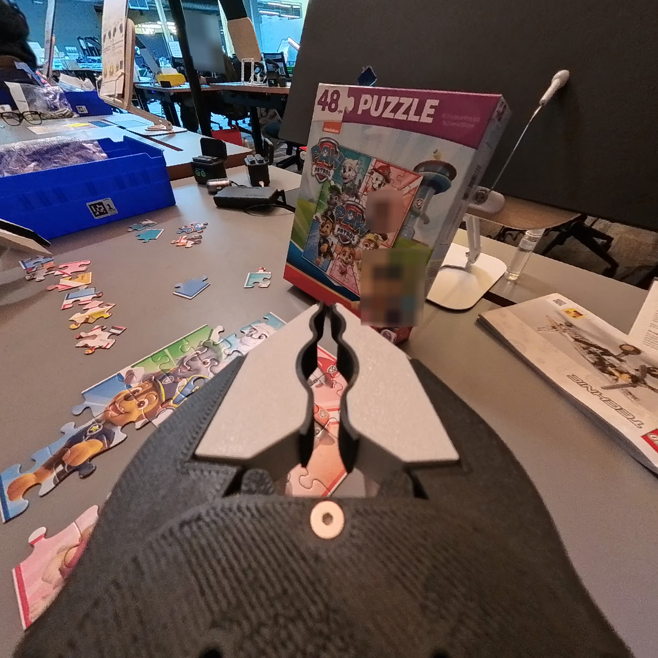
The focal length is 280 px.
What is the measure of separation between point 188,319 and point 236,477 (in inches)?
12.61

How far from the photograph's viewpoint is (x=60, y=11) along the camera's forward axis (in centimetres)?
431.2

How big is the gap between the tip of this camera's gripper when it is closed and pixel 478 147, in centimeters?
16.8

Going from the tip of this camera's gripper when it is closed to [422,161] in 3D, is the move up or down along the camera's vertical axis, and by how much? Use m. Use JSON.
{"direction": "up", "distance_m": 0.124}

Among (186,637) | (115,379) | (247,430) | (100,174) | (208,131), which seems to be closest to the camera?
(186,637)

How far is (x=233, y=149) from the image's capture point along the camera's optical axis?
0.864 meters

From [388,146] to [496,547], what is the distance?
28.2cm

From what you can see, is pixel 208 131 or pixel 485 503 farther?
pixel 208 131

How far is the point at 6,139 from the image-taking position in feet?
3.277

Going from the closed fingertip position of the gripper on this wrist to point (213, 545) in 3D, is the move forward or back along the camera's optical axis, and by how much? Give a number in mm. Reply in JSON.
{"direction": "back", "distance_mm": 106}

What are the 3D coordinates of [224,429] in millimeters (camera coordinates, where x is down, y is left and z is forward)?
(26, 27, 70)

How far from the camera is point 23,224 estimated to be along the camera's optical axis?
452 mm

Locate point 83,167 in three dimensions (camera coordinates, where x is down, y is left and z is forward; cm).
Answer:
(-27.3, 41.5, 46.5)

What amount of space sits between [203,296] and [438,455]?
0.370 metres

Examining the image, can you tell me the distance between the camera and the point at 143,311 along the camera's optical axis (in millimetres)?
348

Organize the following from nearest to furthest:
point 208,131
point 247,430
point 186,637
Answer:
point 186,637 < point 247,430 < point 208,131

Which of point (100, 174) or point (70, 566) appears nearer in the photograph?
point (70, 566)

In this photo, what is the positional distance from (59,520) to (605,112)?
47.7cm

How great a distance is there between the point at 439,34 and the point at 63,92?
80.60 inches

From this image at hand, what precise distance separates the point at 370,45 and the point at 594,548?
486 mm

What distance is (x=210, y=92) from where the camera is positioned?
3.417 m

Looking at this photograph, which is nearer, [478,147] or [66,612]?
[66,612]

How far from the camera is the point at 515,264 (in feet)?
1.252

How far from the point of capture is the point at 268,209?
1.924 feet

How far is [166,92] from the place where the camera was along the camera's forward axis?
3304 millimetres

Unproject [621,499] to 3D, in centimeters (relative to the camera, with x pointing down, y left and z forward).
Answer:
(12.2, -21.0, 19.8)

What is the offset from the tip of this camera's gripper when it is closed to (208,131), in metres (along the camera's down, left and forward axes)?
(-1.026, 0.637, 1.304)
